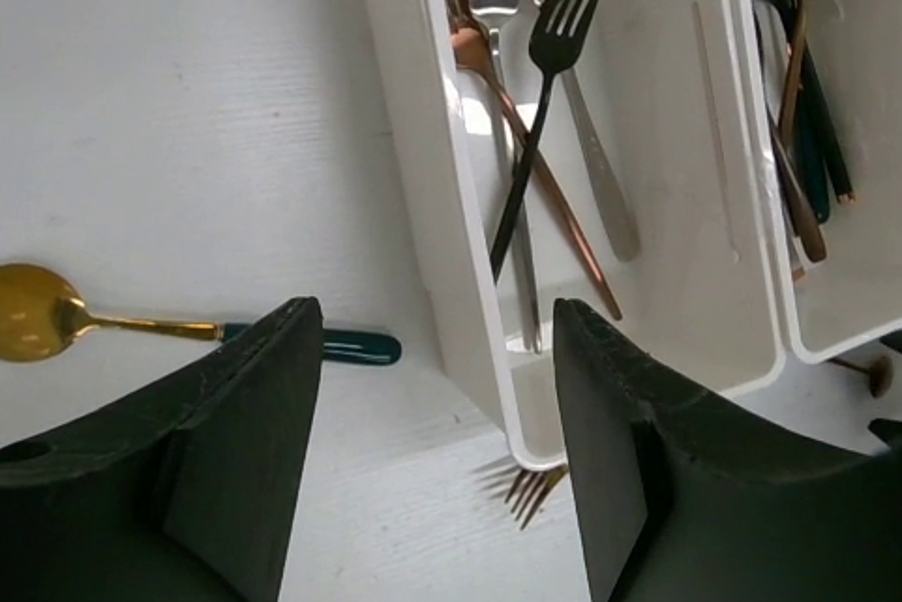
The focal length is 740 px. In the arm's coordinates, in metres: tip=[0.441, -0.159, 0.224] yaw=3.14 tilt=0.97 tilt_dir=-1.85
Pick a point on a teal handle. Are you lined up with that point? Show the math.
Teal handle: at (349, 346)
Spot straight below the gripper: (284, 282)
Gap right in the picture: about 0.029 m
Gap up in the picture: about -0.031 m
Picture right, in the arm's axes = (cos(yaw), sin(yaw)) = (cos(3.14), sin(3.14)) = (-1.000, 0.002)
Picture up, in the arm's axes = (-sin(yaw), cos(yaw)) = (-0.002, -1.000)
Move = gap right * picture right + gap up * picture up = 0.029 * (-1.000, 0.002) + (-0.031) * (-0.002, -1.000) = (-0.029, 0.031) m
Target = tip + move = (0.441, -0.159) + (-0.029, 0.031) = (0.412, -0.128) m
Length of the move = sqrt((-0.029)^2 + 0.031^2) = 0.042 m
Lined up (within 0.02 m)? 0.042 >= 0.02, so no
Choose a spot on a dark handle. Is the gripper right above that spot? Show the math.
Dark handle: at (507, 224)
Spot straight below the gripper: (284, 282)
Gap right in the picture: about 0.107 m
Gap up in the picture: about 0.026 m
Picture right, in the arm's axes = (cos(yaw), sin(yaw)) = (cos(3.14), sin(3.14)) = (-1.000, 0.002)
Picture up, in the arm's axes = (-sin(yaw), cos(yaw)) = (-0.002, -1.000)
Move = gap right * picture right + gap up * picture up = 0.107 * (-1.000, 0.002) + 0.026 * (-0.002, -1.000) = (-0.107, -0.026) m
Target = tip + move = (0.441, -0.159) + (-0.107, -0.026) = (0.334, -0.185) m
Length of the move = sqrt((-0.107)^2 + (-0.026)^2) = 0.110 m
Lined up (within 0.02 m)? 0.110 >= 0.02, so no
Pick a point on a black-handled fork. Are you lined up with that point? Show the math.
Black-handled fork: at (565, 15)
Spot straight below the gripper: (284, 282)
Gap right in the picture: about 0.130 m
Gap up in the picture: about 0.128 m
Picture right, in the arm's axes = (cos(yaw), sin(yaw)) = (cos(3.14), sin(3.14)) = (-1.000, 0.002)
Picture up, in the arm's axes = (-sin(yaw), cos(yaw)) = (-0.002, -1.000)
Move = gap right * picture right + gap up * picture up = 0.130 * (-1.000, 0.002) + 0.128 * (-0.002, -1.000) = (-0.130, -0.128) m
Target = tip + move = (0.441, -0.159) + (-0.130, -0.128) = (0.311, -0.287) m
Length of the move = sqrt((-0.130)^2 + (-0.128)^2) = 0.182 m
Lined up (within 0.02 m)? 0.182 >= 0.02, so no
